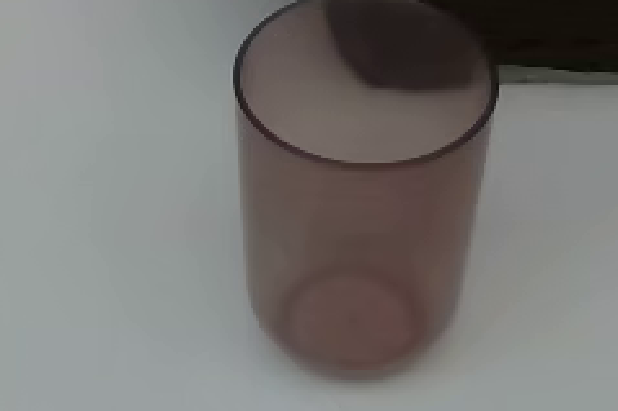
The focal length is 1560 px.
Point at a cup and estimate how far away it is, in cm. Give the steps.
Location: (363, 182)
Endpoints: (240, 194), (483, 179)
Span in the image = √((483 − 240)² + (194 − 179)²) = 243 px
Actual span ≈ 6.5 cm
Depth = focal length × actual span / span in the image = 1560 × 6.5 / 243 = 41.7 cm
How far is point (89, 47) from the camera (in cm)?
55.9
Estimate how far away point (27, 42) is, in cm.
56.0
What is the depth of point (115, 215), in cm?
50.8
